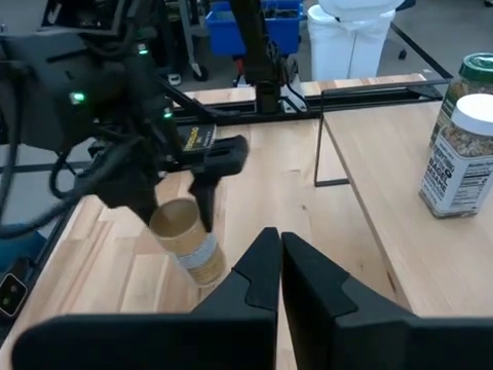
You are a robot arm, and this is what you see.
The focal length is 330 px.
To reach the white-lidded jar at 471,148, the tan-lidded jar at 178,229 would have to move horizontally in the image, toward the right.
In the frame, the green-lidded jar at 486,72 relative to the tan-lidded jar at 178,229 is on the right.
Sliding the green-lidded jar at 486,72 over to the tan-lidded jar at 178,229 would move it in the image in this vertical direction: down.
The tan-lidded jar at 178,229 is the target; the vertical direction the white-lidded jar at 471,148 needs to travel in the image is down.
